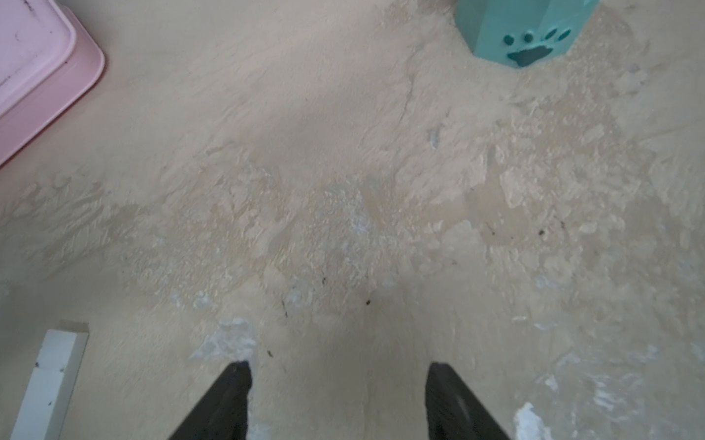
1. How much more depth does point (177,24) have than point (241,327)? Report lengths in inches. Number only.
2.2
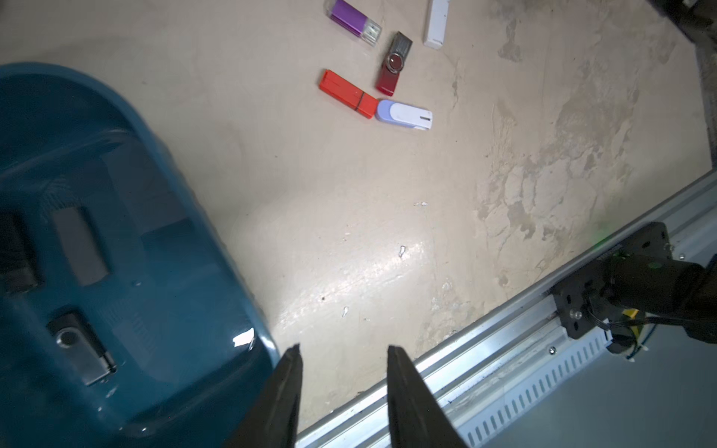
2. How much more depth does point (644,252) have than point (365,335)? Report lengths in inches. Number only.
3.2
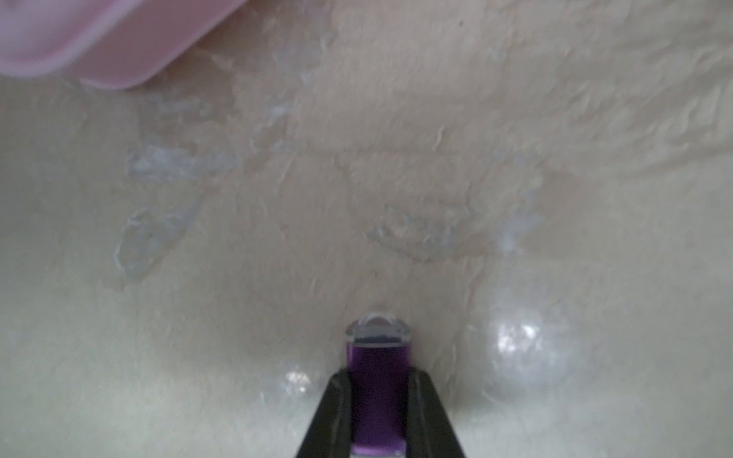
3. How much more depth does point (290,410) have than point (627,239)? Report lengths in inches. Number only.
0.8
